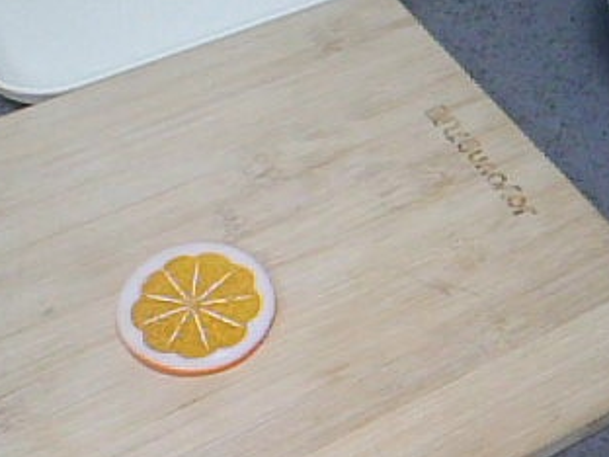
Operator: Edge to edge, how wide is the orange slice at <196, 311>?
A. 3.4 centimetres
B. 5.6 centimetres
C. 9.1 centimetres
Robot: B
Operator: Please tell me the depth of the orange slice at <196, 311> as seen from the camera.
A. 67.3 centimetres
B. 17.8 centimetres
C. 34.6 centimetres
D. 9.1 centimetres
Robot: C
